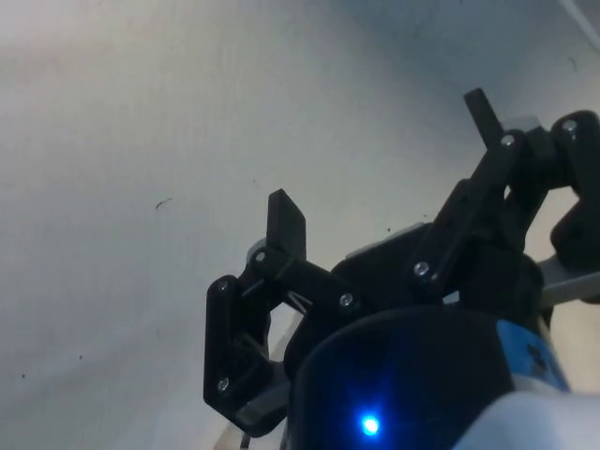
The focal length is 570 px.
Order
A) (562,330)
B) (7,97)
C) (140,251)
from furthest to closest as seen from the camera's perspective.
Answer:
(562,330) → (140,251) → (7,97)

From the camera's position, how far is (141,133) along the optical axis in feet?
1.533

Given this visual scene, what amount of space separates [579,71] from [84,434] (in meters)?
0.557

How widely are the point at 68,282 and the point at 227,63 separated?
0.785 ft

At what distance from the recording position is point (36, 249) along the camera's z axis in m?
0.499

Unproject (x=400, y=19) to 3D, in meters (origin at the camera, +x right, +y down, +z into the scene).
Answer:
(0.076, -0.167, 0.445)

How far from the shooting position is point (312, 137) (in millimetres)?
474

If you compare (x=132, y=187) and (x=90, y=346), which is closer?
(x=132, y=187)

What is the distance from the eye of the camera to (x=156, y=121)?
46.4cm

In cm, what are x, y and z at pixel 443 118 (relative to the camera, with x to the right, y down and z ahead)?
(11.7, -9.7, 47.4)

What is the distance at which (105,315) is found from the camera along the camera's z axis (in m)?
0.523

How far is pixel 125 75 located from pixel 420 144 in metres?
0.245

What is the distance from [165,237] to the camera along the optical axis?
500mm

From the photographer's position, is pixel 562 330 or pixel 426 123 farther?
pixel 562 330

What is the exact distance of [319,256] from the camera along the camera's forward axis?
0.512 metres

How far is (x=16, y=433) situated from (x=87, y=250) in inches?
8.38

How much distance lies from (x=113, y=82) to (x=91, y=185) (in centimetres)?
8.8

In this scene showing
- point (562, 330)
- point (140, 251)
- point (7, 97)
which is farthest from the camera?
point (562, 330)

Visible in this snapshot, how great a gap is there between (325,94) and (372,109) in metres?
0.041

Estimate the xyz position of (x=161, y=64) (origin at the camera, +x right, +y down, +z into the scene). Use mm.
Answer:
(-110, -134, 449)

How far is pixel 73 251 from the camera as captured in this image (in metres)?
0.501

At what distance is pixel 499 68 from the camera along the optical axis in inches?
18.17
